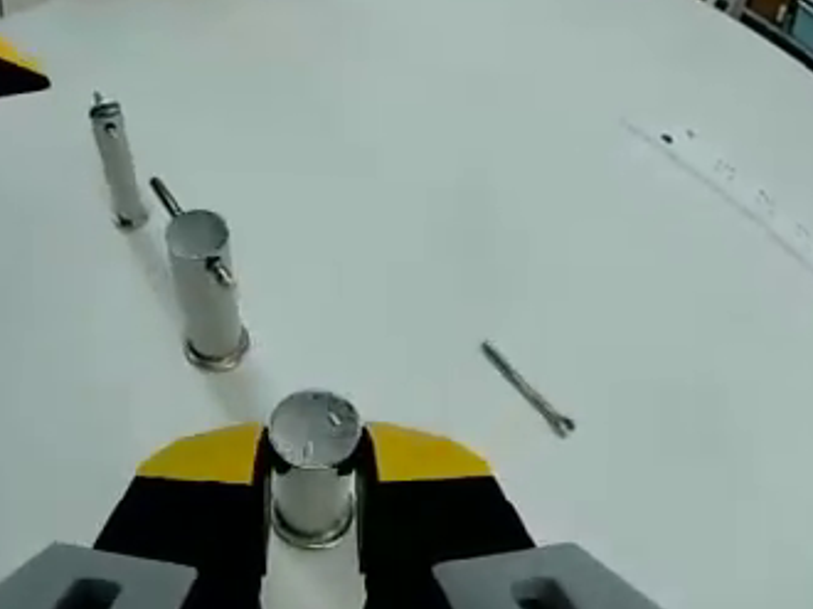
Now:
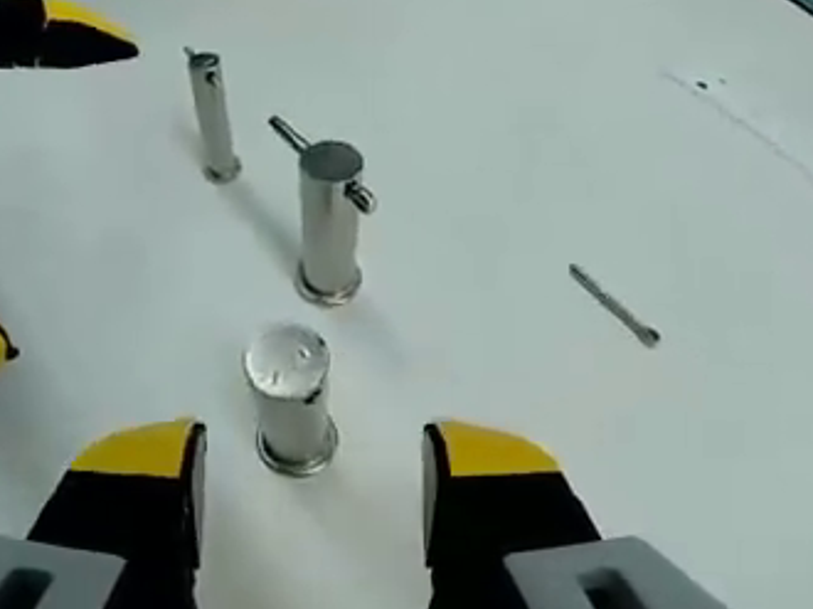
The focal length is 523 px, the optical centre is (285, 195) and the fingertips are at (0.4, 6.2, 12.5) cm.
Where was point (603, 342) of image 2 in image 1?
[512, 428]
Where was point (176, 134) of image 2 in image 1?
[93, 175]
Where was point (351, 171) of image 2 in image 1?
[213, 245]
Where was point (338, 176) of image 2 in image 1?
[199, 250]
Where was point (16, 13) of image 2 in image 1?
out of view
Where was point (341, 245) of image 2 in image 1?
[220, 313]
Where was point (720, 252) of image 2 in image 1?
[658, 328]
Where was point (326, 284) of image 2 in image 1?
[210, 350]
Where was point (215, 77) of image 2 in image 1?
[114, 128]
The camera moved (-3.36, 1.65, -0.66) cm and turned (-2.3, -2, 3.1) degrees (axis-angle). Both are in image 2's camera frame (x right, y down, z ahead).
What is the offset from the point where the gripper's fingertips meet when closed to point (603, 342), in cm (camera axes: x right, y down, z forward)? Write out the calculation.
Same point in image 1: (512, 428)
Lens distortion: too large to triangulate
Estimated depth ≈ 17.4 cm
Right of the camera ≈ 12.6 cm
Down from the camera ≈ 5.8 cm
Offset = (right, down, depth) - fingertips = (12.6, 5.8, 17.4) - (0.4, 6.2, 12.5) = (12.2, -0.4, 4.9) cm
Is that point where the fingertips would close? no
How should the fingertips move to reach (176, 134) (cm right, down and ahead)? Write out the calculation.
Same point in image 1: (93, 175)
Lens distortion: too large to triangulate
Estimated depth ≈ 27.7 cm
Right of the camera = (x - centre x) · depth / focal length = (176 - 285) · 27.7 / 523 = -5.8 cm
Down from the camera = (y - centre y) · depth / focal length = (134 - 195) · 27.7 / 523 = -3.2 cm
Offset = (right, down, depth) - fingertips = (-5.8, -3.2, 27.7) - (0.4, 6.2, 12.5) = (-6.2, -9.4, 15.2) cm
Is that point where the fingertips would close? no
